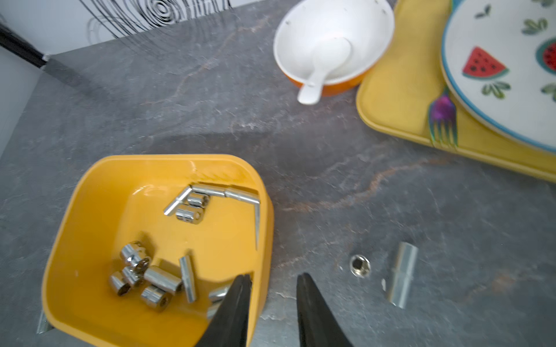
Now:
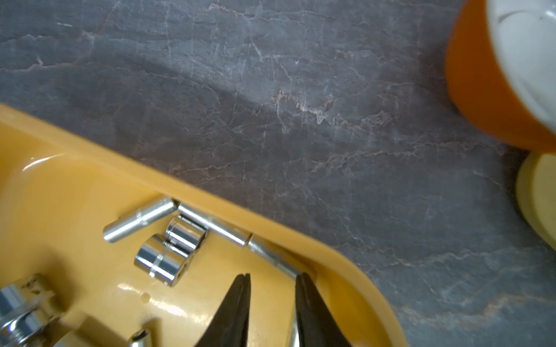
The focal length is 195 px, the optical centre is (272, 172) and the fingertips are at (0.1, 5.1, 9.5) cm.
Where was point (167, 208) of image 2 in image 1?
[188, 191]
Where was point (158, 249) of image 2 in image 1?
[185, 208]
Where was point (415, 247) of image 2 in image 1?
[317, 167]
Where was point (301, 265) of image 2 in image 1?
[250, 193]
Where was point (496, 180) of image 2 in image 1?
[352, 115]
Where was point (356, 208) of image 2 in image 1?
[279, 159]
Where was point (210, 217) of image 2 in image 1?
[206, 186]
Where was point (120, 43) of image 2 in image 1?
[163, 134]
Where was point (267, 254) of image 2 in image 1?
[234, 194]
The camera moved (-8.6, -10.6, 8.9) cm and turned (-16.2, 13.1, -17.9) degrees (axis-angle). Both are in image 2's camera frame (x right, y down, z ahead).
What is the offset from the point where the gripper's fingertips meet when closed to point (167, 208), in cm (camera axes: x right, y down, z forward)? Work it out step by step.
Same point in image 1: (188, 191)
Lens distortion: small
Corrected for the turn = (188, 191) rotated by (16.2, -13.1, 17.9) degrees = (132, 95)
Shift in y = 95 - 208 = -113 px
Pixels from centre = 95 - 172 = -77 px
Depth = (focal length · move down - pixels from centre · move ahead) / shift = (195 · (-10.6) - (-77) · 8.9) / (-113) = (-2067 - (-685.3)) / (-113) = -1381.7 / (-113) = 12.2 cm
Right of the camera ≈ -6.6 cm
Down from the camera ≈ 2.1 cm
Offset = (right, down, depth) - fingertips = (-6.6, 2.1, 12.2) - (0.1, 5.1, 9.5) = (-6.7, -3.0, 2.7) cm
Would closing now pinch that exact spot? no
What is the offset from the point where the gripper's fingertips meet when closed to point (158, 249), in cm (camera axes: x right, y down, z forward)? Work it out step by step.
Same point in image 1: (185, 208)
Lens distortion: small
Corrected for the turn = (185, 208) rotated by (16.2, -13.1, 17.9) degrees = (125, 113)
Shift in y = 113 - 249 = -136 px
Pixels from centre = 113 - 172 = -59 px
Depth = (focal length · move down - pixels from centre · move ahead) / shift = (195 · (-10.6) - (-59) · 8.9) / (-136) = (-2067 - (-525.1)) / (-136) = -1541.9 / (-136) = 11.3 cm
Right of the camera ≈ -6.6 cm
Down from the camera ≈ 4.2 cm
Offset = (right, down, depth) - fingertips = (-6.6, 4.2, 11.3) - (0.1, 5.1, 9.5) = (-6.7, -0.9, 1.8) cm
Would closing now pinch that exact spot? no
